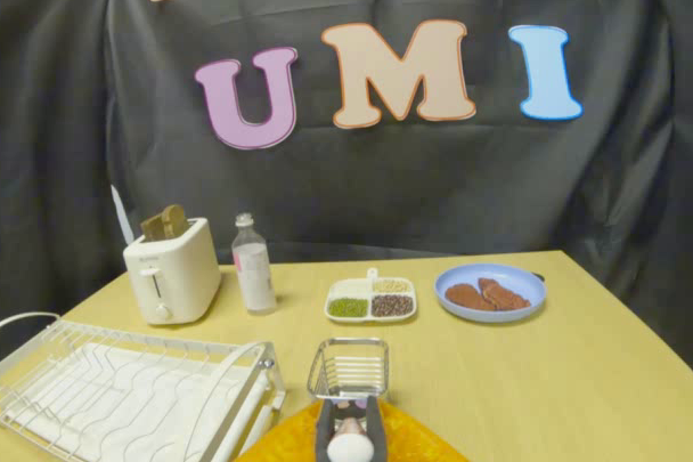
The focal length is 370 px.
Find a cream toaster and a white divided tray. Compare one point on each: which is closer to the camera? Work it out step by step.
Cream toaster: pixel (172, 269), depth ≈ 58.4 cm
White divided tray: pixel (360, 286), depth ≈ 70.1 cm
Depths: 58.4 < 70.1
Closer to the camera: cream toaster
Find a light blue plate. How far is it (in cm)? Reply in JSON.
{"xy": [507, 275], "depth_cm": 66.6}
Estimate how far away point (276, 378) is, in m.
0.433
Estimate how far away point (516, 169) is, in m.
0.837
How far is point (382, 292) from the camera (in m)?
0.672
